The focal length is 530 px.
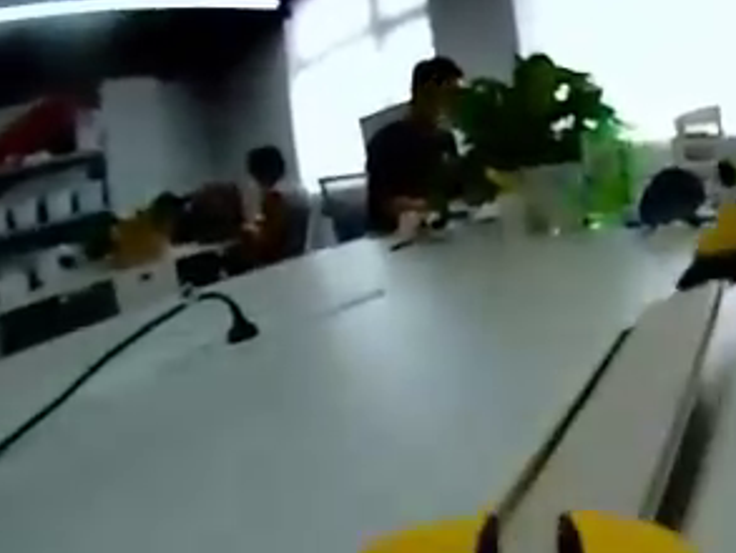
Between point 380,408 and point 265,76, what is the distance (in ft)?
16.099

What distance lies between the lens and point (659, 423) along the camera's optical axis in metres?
0.168

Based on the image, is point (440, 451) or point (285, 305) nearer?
point (440, 451)

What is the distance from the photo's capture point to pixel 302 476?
0.264 meters

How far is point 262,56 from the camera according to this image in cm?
469.1

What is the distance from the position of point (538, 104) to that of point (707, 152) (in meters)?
0.830

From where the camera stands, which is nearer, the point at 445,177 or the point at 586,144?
the point at 586,144

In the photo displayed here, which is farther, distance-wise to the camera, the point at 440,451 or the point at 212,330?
the point at 212,330

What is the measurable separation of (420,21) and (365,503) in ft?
11.564

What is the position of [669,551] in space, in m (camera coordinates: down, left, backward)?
(0.055, -0.055, -0.080)

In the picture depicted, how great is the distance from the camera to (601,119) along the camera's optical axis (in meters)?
0.917

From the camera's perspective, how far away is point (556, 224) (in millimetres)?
918

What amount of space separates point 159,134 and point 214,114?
2.535 ft

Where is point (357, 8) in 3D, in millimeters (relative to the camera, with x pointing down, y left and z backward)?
(-1998, 194, -3652)

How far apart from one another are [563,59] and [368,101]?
5.272ft

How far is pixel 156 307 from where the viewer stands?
1.022 metres

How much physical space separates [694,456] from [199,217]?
3.469 meters

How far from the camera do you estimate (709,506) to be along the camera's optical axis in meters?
0.152

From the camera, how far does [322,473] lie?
26.3 centimetres

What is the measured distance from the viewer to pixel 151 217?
113.30 inches

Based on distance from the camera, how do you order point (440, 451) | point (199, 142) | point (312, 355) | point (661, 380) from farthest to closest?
point (199, 142) → point (312, 355) → point (440, 451) → point (661, 380)

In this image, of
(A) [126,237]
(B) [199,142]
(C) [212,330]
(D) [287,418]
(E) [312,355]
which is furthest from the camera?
(B) [199,142]

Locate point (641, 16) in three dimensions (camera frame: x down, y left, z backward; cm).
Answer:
(-134.3, -128.1, -215.1)
